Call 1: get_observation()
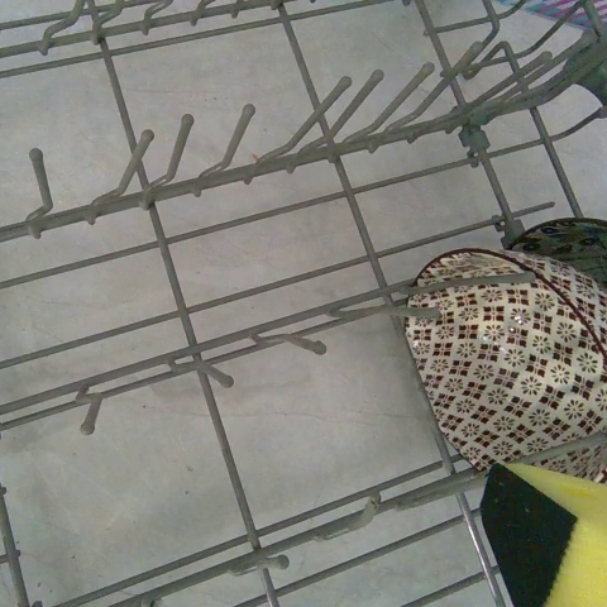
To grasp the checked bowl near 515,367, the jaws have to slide right.
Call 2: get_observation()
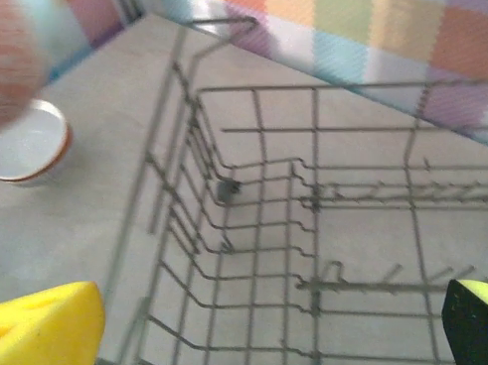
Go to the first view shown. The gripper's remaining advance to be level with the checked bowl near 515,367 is 16.1 cm.
